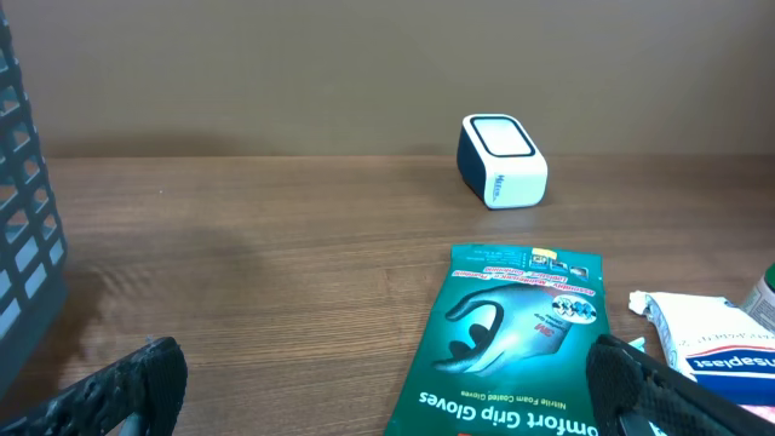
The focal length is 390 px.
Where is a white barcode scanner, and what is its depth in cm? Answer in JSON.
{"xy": [503, 160], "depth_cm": 48.9}
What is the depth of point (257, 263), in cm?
38.8
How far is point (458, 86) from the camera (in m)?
0.595
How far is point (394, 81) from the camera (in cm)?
57.6
